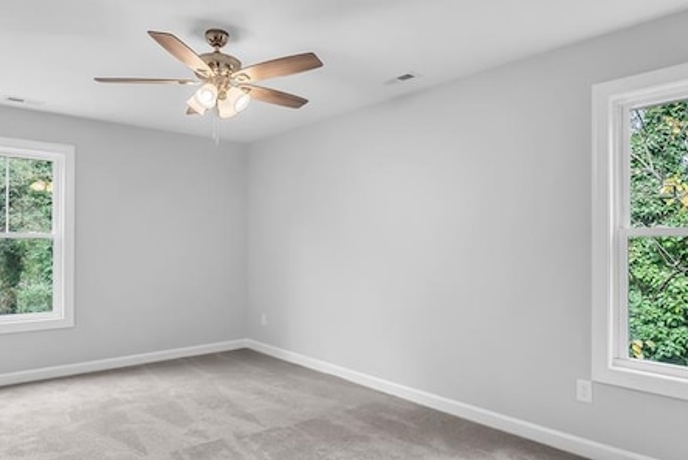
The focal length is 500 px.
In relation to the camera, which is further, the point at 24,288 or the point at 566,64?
the point at 24,288

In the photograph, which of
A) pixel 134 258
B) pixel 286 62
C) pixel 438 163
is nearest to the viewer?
pixel 286 62

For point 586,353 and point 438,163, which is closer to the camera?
point 586,353

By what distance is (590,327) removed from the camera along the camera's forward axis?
300 centimetres

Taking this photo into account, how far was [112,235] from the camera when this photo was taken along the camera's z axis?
4.89 metres

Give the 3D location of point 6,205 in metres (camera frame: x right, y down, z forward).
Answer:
(-3.04, -0.22, 4.37)

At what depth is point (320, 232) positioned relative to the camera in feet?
16.3

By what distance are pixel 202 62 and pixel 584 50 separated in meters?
2.24

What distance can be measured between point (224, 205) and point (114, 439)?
3100mm

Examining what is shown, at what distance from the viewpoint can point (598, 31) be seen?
298 centimetres

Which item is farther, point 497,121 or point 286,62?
point 497,121

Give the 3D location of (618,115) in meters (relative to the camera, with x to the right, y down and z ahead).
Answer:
(1.60, -0.66, 3.03)

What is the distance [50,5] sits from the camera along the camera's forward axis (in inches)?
99.6

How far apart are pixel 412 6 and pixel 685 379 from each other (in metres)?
2.42

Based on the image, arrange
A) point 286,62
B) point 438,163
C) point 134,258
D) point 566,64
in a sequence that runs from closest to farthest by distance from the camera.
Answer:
point 286,62 → point 566,64 → point 438,163 → point 134,258

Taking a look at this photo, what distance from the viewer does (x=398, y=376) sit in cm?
413

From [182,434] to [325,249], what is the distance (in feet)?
7.32

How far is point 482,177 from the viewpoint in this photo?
3600 mm

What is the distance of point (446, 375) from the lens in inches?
149

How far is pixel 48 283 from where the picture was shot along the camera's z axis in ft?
15.1

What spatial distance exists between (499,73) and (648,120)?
0.97 meters

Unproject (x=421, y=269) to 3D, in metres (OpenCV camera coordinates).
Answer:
(0.61, 0.32, 3.99)

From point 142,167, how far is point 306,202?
1.74 metres
